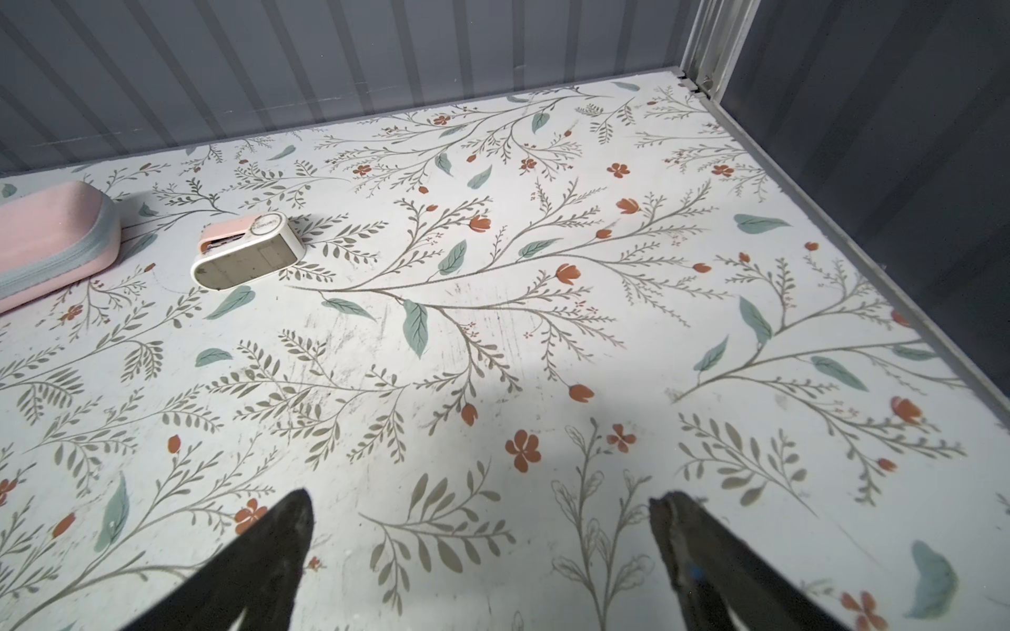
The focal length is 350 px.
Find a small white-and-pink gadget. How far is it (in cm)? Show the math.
Position in the image: (246, 252)
Endpoints: (232, 220), (253, 278)
Apparent size = √((253 - 232)² + (278 - 220)²) = 62 px
Physical size ≈ 4.0 cm
Distance = focal length × physical size / apparent size = 350 × 4.0 / 62 = 22.6 cm
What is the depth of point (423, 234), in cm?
25.6
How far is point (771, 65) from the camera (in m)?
0.315
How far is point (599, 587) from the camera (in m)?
0.137
